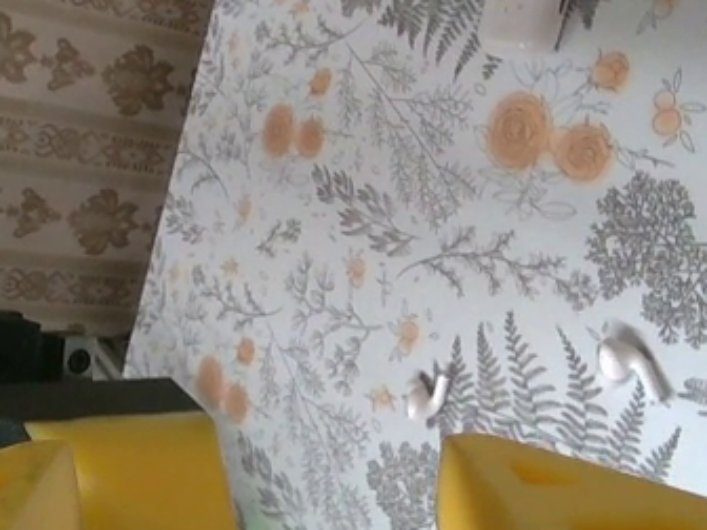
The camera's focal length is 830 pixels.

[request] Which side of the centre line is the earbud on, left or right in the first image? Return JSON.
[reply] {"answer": "right"}
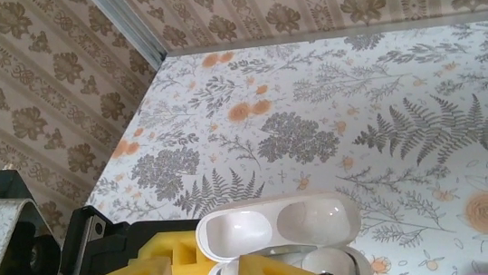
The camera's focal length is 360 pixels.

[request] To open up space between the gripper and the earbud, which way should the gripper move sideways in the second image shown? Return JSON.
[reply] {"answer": "left"}
